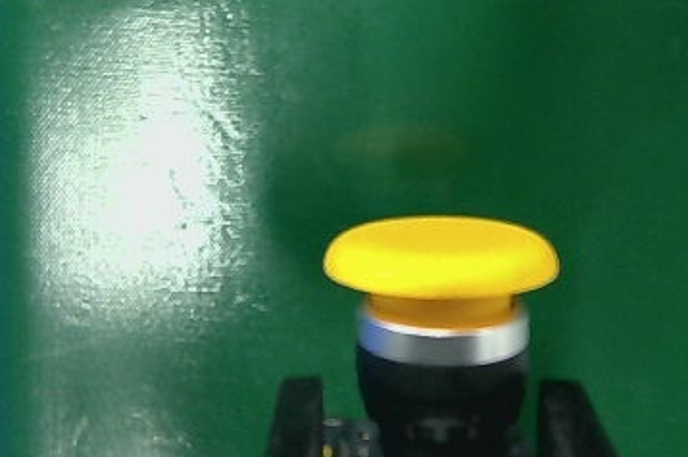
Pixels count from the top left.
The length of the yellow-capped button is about forty-one millimetres.
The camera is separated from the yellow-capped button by one hundred fifty millimetres.
